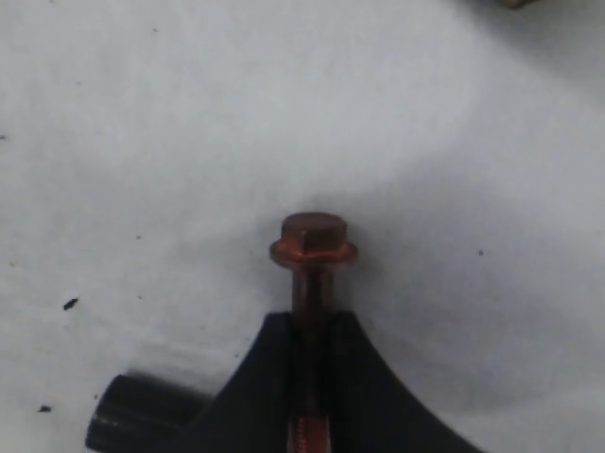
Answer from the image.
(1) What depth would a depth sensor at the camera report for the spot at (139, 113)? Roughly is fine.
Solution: Roughly 109 millimeters
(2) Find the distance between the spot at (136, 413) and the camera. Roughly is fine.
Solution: Roughly 114 millimeters
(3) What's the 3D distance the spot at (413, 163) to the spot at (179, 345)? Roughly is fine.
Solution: Roughly 78 millimeters
